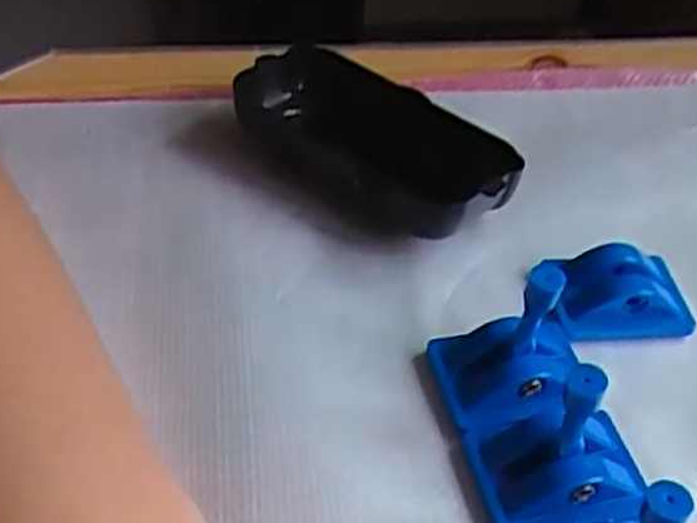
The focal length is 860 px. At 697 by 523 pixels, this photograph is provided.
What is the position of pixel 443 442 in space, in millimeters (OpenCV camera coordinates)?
(27, 52, 246)

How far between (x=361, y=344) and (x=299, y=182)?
3.19 inches

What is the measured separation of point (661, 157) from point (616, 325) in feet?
0.373

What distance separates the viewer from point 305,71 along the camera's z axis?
347 mm

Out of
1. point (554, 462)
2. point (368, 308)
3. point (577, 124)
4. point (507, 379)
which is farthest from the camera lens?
point (577, 124)

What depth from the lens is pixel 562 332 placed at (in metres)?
0.274

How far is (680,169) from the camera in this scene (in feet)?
1.164

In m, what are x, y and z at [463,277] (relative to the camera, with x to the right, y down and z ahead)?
(0.040, 0.005, 0.301)

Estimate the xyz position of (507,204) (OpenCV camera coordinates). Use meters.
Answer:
(0.058, -0.021, 0.315)

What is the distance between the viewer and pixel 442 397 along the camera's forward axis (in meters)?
0.256

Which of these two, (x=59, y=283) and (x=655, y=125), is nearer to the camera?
(x=59, y=283)

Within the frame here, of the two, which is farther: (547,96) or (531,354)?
(547,96)

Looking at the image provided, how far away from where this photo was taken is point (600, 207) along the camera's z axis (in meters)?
0.329

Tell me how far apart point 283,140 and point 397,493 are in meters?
0.154

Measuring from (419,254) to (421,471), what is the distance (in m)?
0.086

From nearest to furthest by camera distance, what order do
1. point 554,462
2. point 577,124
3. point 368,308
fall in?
point 554,462 < point 368,308 < point 577,124

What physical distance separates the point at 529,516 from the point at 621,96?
238 mm

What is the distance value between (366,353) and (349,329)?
0.012m

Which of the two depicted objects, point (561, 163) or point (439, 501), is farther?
point (561, 163)

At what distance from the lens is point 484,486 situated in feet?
0.765

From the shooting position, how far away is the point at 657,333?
0.920 ft

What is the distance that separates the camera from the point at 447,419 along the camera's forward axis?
0.251 meters

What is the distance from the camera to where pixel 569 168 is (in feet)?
1.116
